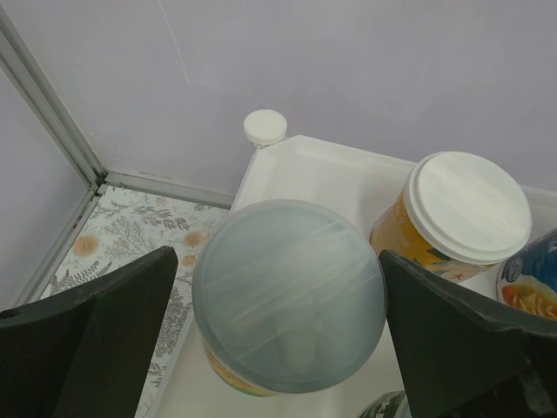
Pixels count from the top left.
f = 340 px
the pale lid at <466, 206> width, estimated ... 6.5 cm
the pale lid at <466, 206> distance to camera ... 17.2 cm
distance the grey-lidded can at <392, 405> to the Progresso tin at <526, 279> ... 12.3 cm
